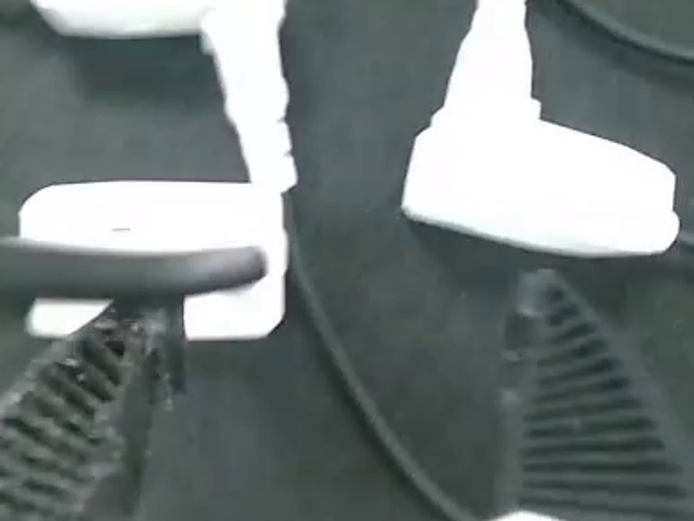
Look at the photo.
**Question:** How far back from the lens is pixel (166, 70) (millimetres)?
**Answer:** 179

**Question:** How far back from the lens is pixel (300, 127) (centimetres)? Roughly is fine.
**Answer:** 19

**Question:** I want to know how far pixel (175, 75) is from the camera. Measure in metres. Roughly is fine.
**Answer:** 0.18

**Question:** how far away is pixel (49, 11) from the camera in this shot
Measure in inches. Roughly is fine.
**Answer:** 6

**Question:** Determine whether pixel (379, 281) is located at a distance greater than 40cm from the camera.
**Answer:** No.

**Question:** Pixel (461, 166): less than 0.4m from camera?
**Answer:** Yes.

